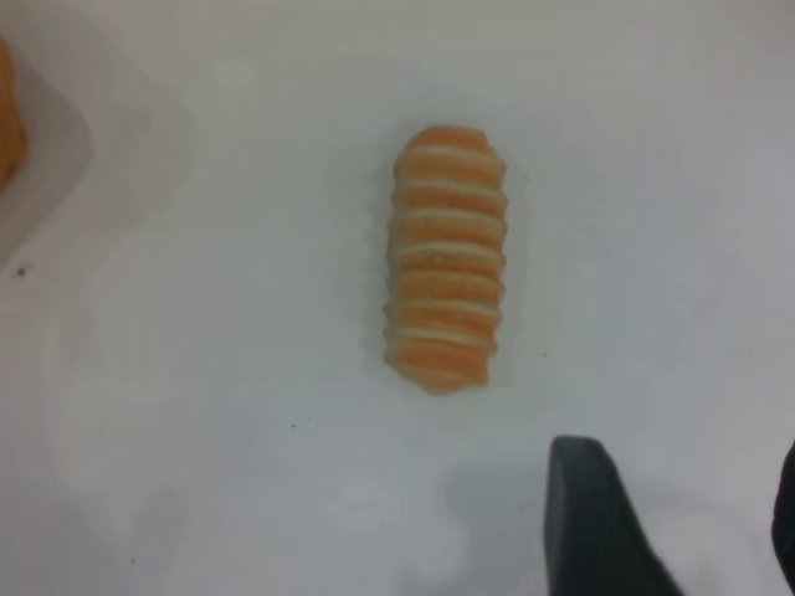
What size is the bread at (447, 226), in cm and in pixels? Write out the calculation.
True span ≈ 14.7 cm
Edge pixels: (441, 392), (452, 127)
Span in pixels = sqrt((452 - 441)^2 + (392 - 127)^2) = 265 px
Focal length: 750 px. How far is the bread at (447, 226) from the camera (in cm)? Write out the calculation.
Depth = focal length * true span / span in pixels = 750 * 14.7 / 265 = 41.6 cm
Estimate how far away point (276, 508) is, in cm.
39.8
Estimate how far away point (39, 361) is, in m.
0.419
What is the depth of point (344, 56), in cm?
47.1
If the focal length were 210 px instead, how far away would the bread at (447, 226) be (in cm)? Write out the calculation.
Depth = focal length * true span / span in pixels = 210 * 14.7 / 265 = 11.6 cm
